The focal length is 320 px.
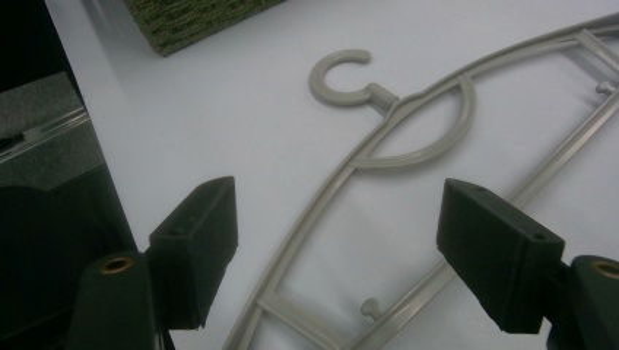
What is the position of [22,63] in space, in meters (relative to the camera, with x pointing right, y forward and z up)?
(-1.044, 1.152, 0.407)

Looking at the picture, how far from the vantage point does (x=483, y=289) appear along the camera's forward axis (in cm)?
7.8

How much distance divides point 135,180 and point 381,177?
0.589 feet

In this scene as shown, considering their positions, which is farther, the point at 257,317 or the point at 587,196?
the point at 587,196

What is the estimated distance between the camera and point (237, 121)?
254 millimetres

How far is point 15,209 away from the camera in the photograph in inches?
10.44

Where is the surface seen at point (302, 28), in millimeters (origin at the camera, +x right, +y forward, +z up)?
(-6, 307, 142)

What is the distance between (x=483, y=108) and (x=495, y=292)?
20.1cm

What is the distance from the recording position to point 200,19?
0.298 metres

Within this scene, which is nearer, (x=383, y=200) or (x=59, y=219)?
(x=383, y=200)

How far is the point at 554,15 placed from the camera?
283 millimetres

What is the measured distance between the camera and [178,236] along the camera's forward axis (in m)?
0.066

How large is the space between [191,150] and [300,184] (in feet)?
0.297

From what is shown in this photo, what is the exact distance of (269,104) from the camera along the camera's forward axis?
0.261 meters

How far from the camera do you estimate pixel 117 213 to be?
269 mm

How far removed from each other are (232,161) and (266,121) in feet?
0.139

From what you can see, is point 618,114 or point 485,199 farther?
point 618,114
